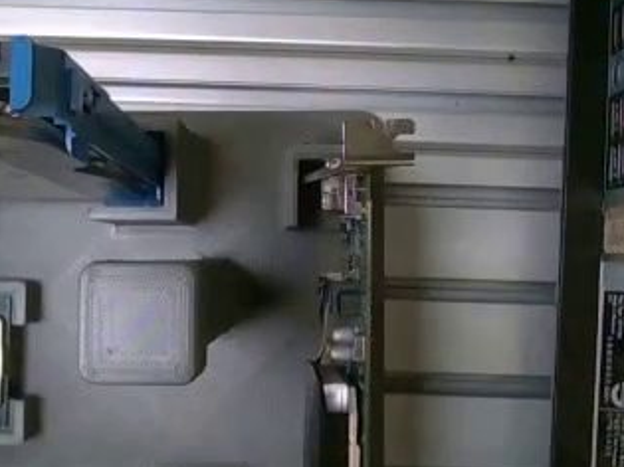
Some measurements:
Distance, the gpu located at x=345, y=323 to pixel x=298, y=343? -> Straight line: 7.1 centimetres.
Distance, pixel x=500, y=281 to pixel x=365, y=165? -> Straight line: 14.0 centimetres.
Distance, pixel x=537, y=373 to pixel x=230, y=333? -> Straight line: 12.9 centimetres.
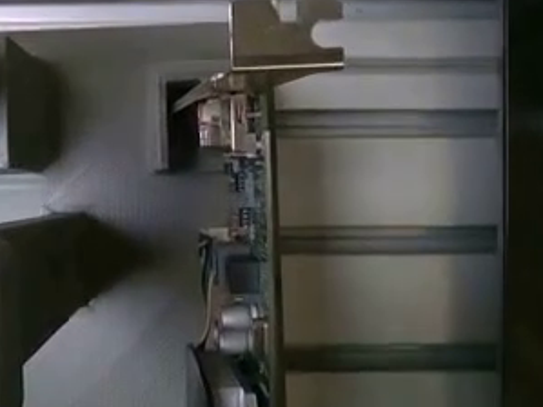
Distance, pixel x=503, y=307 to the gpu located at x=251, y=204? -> Straight line: 10.4 centimetres.
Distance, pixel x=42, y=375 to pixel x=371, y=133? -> Straight line: 13.6 centimetres.
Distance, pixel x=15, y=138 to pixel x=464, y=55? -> Straight line: 15.1 centimetres.
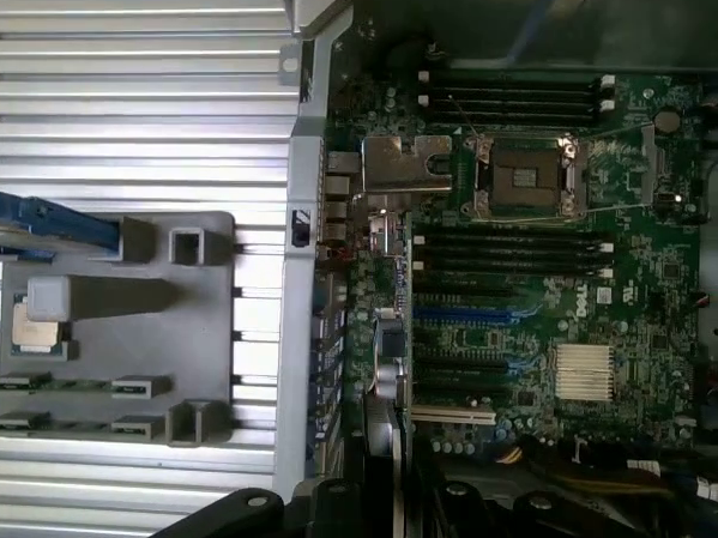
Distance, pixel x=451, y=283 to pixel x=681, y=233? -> Straight line: 19.1 centimetres.
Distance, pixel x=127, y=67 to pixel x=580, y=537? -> Straight line: 50.0 centimetres.
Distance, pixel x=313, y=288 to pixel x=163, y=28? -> Straight line: 34.4 centimetres.
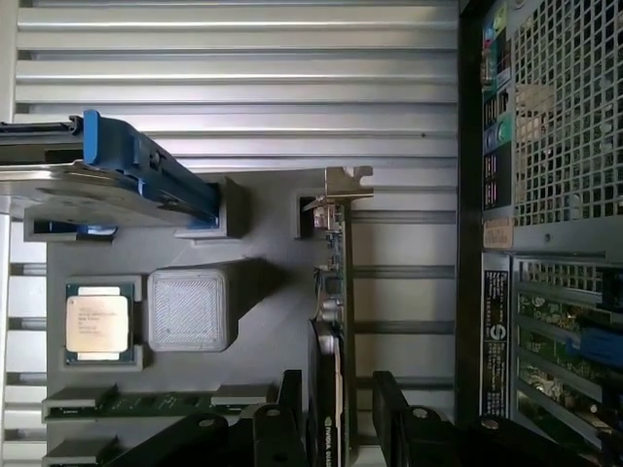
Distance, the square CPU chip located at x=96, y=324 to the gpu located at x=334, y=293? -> Straight line: 16.5 centimetres.
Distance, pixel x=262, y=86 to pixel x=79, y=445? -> Straight line: 27.6 centimetres.
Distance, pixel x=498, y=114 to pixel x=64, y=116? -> Straight line: 30.3 centimetres.
